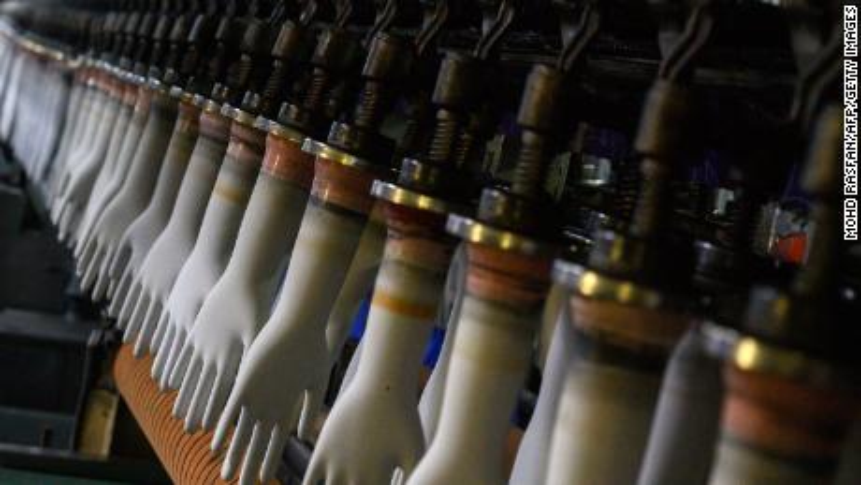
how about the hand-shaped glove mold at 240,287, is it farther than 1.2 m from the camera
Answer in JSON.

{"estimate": true}

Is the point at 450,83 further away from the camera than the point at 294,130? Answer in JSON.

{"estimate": false}

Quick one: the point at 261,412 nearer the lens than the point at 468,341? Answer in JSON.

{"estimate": false}

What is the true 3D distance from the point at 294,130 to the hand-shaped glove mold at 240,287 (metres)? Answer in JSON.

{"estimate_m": 0.20}

